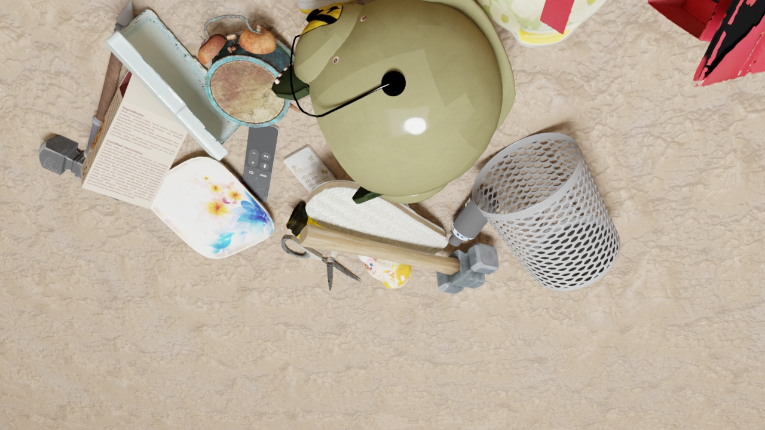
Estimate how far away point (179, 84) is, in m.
0.699
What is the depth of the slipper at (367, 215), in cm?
85.8
